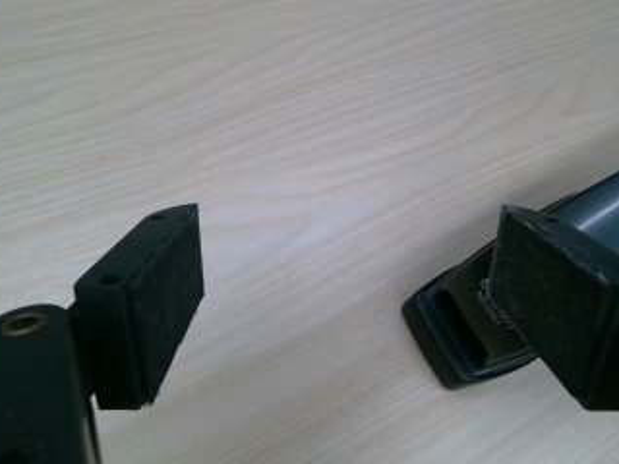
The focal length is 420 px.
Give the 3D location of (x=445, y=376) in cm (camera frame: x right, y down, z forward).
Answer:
(6.1, 6.4, 18.4)

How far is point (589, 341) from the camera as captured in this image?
77 mm

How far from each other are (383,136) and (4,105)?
0.708 ft

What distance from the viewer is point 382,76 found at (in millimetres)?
280

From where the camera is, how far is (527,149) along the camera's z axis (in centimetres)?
26.3

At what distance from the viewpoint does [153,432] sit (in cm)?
16.8

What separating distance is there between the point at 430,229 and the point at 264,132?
0.11 m

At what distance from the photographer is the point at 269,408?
177mm

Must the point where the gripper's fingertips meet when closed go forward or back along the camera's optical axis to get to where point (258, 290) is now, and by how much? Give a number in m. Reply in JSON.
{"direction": "forward", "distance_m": 0.089}

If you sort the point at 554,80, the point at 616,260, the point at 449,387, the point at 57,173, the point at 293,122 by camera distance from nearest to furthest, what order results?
the point at 616,260
the point at 449,387
the point at 57,173
the point at 293,122
the point at 554,80

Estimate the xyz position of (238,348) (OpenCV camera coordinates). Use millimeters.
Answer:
(-31, 52, 187)

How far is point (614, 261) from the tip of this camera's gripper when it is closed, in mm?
57

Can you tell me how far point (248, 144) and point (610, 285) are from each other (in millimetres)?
199

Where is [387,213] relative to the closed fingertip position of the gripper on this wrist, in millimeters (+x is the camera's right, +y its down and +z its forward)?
(30, -12, 117)

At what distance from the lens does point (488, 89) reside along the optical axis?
285mm

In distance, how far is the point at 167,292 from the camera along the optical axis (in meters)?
0.09

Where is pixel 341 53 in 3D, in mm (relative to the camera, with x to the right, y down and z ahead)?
(22, -122, 286)

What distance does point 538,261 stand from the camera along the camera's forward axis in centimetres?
9.0

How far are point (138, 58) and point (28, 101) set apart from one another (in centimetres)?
6.7

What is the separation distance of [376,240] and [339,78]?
4.69 inches

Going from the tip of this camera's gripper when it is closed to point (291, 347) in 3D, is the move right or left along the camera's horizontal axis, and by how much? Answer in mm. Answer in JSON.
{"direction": "left", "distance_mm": 21}

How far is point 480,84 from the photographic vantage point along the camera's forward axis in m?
0.29

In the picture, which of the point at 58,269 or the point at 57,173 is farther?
the point at 57,173

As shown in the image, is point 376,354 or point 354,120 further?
point 354,120

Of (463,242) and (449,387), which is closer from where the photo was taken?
(449,387)

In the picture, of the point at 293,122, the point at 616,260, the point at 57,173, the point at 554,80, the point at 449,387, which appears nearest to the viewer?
the point at 616,260

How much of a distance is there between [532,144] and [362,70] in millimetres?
121
